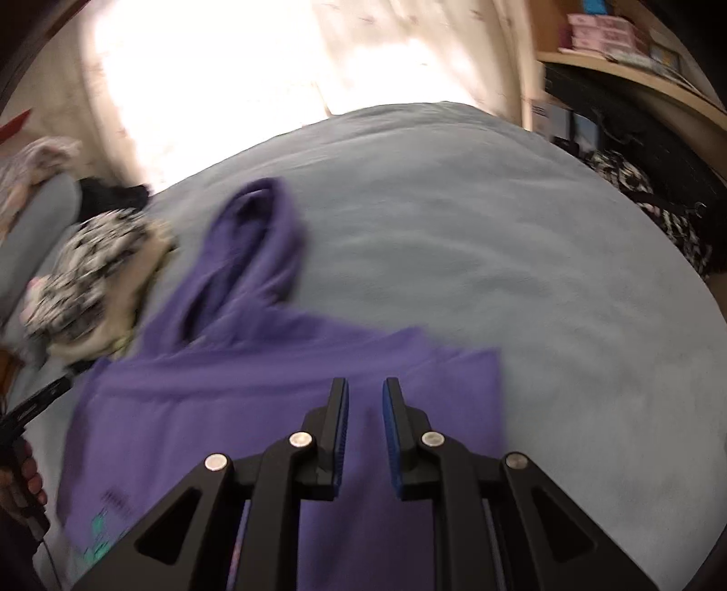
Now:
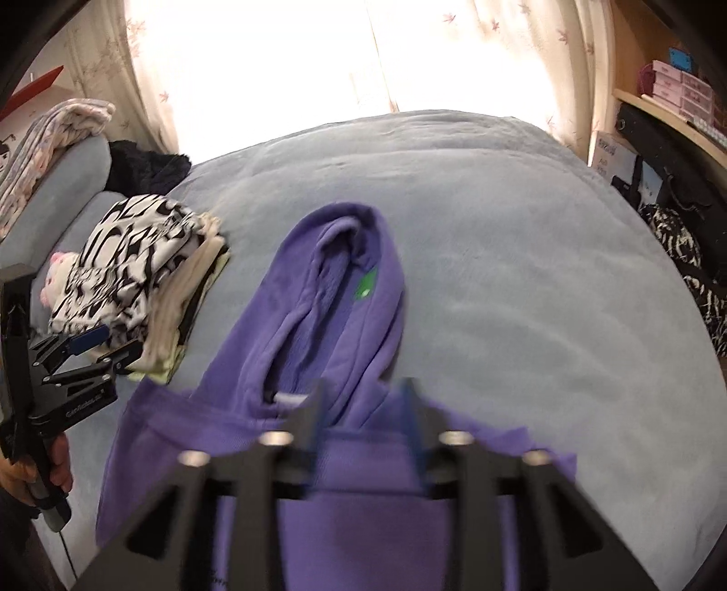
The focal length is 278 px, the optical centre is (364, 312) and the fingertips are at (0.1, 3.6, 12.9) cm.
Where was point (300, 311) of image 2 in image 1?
[215, 269]
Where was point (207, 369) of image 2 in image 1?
[147, 332]
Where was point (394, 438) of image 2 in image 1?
[286, 349]
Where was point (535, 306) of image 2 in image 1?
[436, 227]
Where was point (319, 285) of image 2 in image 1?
[232, 246]
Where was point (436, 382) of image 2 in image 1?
[329, 302]
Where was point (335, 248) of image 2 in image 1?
[248, 216]
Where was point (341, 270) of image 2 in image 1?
[253, 233]
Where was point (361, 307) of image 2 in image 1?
[261, 255]
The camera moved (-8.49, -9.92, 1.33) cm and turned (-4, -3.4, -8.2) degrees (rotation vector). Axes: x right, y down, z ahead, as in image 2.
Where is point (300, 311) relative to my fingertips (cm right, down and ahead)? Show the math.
In image 1: (215, 269)
Lens distortion: too large to triangulate
Depth ≈ 29.8 cm
Right of the camera = (x - centre x) * depth / focal length = (300 - 364) * 29.8 / 278 = -6.9 cm
Down from the camera = (y - centre y) * depth / focal length = (311 - 312) * 29.8 / 278 = -0.1 cm
From the fingertips = (right, down, depth) - fingertips = (-6.9, -0.1, 29.8) - (0.1, 3.6, 12.9) = (-7.0, -3.7, 16.9) cm
If I closed now, would that point be between the fingertips? no
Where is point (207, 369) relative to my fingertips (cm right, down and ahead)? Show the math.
In image 1: (147, 332)
Lens distortion: too large to triangulate
Depth ≈ 28.5 cm
Right of the camera ≈ -18.5 cm
Down from the camera ≈ 6.7 cm
From the fingertips = (right, down, depth) - fingertips = (-18.5, 6.7, 28.5) - (0.1, 3.6, 12.9) = (-18.6, 3.1, 15.6) cm
If I closed now, would that point be between the fingertips? no
